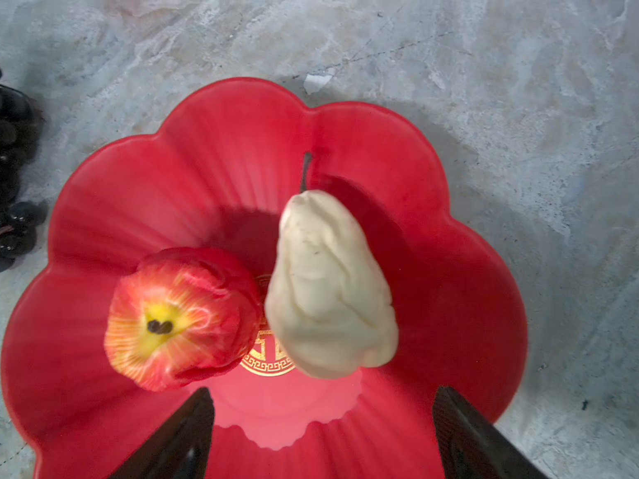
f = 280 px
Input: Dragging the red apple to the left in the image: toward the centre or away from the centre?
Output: away from the centre
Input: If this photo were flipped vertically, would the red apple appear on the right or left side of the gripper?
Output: left
